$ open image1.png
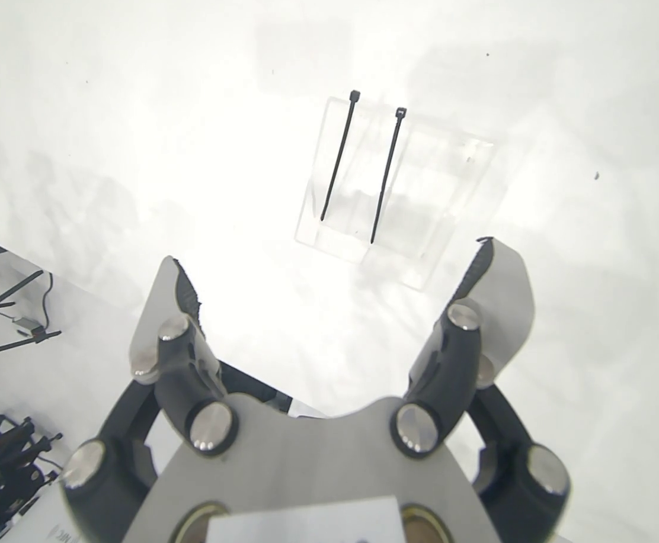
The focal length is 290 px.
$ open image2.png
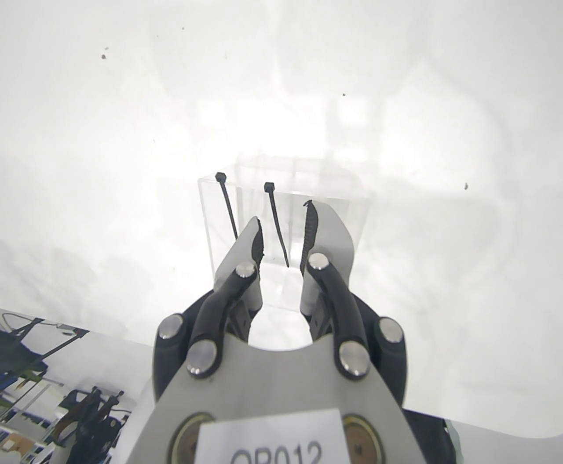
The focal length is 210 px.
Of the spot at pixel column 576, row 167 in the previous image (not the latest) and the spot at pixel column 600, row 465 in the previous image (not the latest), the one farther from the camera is the spot at pixel column 600, row 465 in the previous image (not the latest).
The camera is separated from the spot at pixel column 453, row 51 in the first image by 14.3 centimeters.
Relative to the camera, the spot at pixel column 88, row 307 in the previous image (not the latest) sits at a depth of 187.7 centimeters.
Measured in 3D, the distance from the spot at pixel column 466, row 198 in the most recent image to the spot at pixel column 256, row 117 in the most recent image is 14.1 centimeters.
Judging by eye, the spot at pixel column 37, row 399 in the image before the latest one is 301.3 centimeters from the camera.
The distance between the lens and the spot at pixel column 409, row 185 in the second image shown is 12.7 centimeters.
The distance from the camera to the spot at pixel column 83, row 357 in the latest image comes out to 261.7 centimeters.
